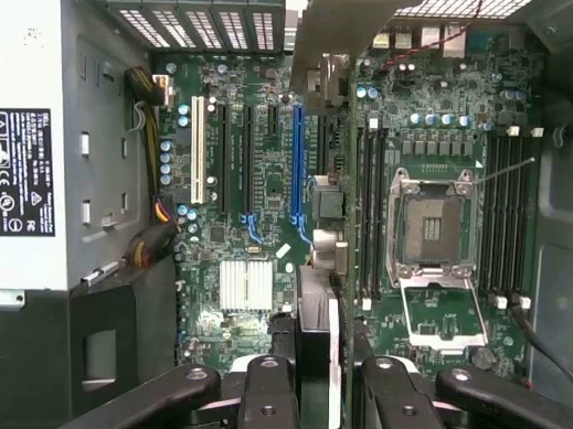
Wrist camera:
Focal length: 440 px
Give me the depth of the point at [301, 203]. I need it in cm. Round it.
36 centimeters
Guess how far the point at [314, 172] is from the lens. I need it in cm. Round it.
36 centimeters
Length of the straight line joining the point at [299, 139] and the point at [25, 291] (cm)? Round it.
22 centimeters
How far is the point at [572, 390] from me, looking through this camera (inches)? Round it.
13 inches
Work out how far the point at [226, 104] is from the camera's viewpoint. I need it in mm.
355 millimeters
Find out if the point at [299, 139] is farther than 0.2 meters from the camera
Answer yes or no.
yes
